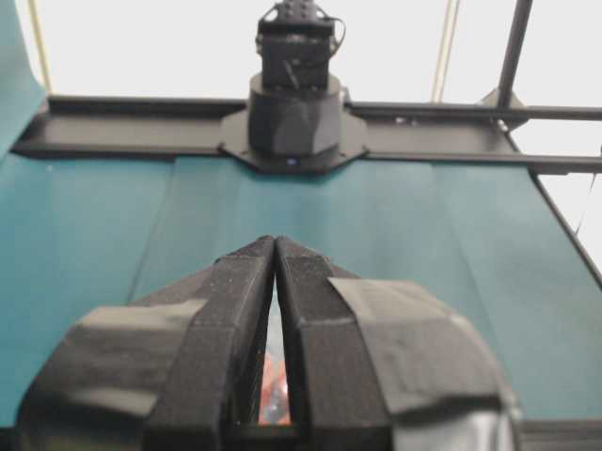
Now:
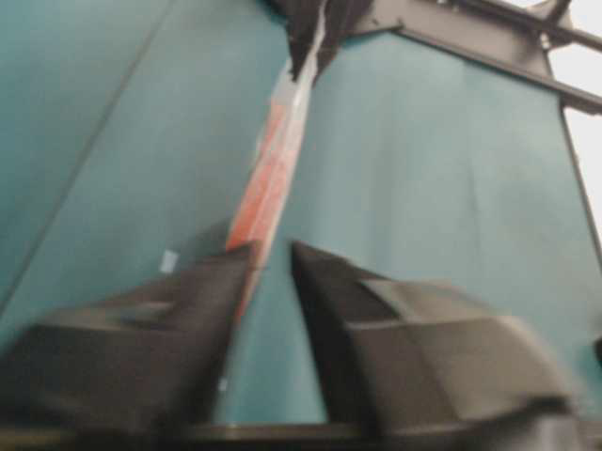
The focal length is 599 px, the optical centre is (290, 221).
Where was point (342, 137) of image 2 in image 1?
[336, 256]
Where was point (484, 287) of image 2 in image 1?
[502, 351]
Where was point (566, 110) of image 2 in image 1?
[540, 176]
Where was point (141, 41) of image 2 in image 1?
[144, 228]
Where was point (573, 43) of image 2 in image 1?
[530, 119]
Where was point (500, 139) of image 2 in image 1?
[483, 218]
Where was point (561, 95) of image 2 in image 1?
[529, 165]
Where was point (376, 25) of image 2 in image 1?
[344, 157]
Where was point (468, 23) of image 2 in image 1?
[428, 131]
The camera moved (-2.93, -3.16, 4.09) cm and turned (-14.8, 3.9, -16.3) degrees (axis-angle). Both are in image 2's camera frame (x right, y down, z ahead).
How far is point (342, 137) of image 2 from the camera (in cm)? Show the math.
In image 1: (336, 256)
Lens distortion: small
With the camera's turn undone = (336, 256) rotated by (14.8, -3.9, 16.3) degrees = (306, 108)
Parallax in x = 306 - 342 = -36 px
Pixels from centre = 306 - 290 = 16 px
Depth = (focal length * move right - pixels from centre * move ahead) / parallax = (599 * (-2.93) - 16 * 4.09) / (-36) = (-1755.07 - 65.44) / (-36) = -1820.51 / (-36) = 50.6 cm
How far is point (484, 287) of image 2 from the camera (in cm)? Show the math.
In image 1: (502, 351)
Lens distortion: small
With the camera's turn undone = (502, 351) rotated by (14.8, -3.9, 16.3) degrees = (430, 241)
Parallax in x = 430 - 484 = -54 px
Pixels from centre = 430 - 290 = 140 px
Depth = (focal length * move right - pixels from centre * move ahead) / parallax = (599 * (-2.93) - 140 * 4.09) / (-54) = (-1755.07 - 572.6) / (-54) = -2327.67 / (-54) = 43.1 cm
